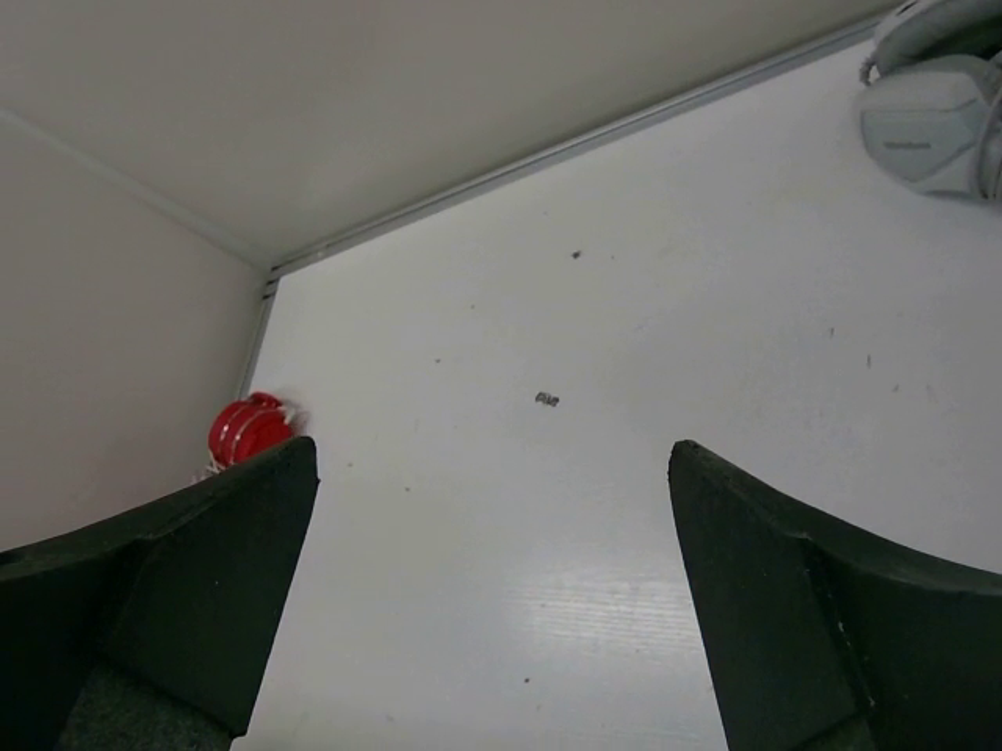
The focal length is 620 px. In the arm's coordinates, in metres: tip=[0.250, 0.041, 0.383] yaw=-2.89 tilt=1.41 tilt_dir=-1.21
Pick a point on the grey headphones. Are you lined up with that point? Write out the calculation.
Grey headphones: at (930, 113)
Spot straight below the gripper: (812, 615)
Error right in the picture: about 0.161 m
Error up in the picture: about 0.306 m
Picture right, in the arm's axes = (cos(yaw), sin(yaw)) = (cos(-2.89), sin(-2.89)) = (-0.969, -0.249)
Picture up, in the arm's axes = (-sin(yaw), cos(yaw)) = (0.249, -0.969)
Move = error right * picture right + error up * picture up = 0.161 * (-0.969, -0.249) + 0.306 * (0.249, -0.969) = (-0.080, -0.337) m
Target = tip + move = (0.250, 0.041) + (-0.080, -0.337) = (0.170, -0.296) m
Length of the move = sqrt((-0.080)^2 + (-0.337)^2) = 0.346 m
Lined up (within 0.02 m)? 0.346 >= 0.02, so no
